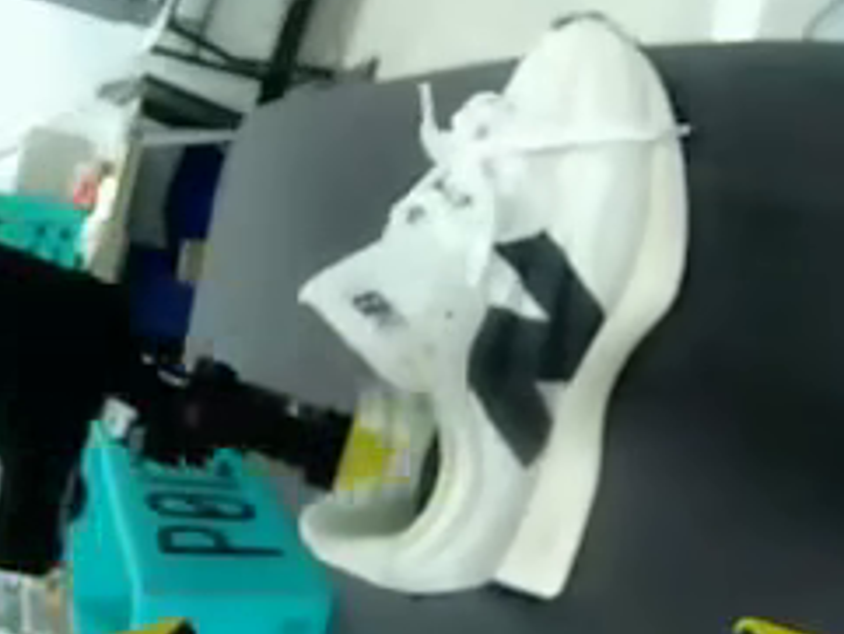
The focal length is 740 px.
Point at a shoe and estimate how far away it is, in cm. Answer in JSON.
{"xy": [523, 267], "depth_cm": 31.6}
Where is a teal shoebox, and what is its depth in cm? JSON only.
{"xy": [166, 544], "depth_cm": 52.6}
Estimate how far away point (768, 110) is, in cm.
29.4
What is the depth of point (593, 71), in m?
0.316
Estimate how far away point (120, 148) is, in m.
2.458
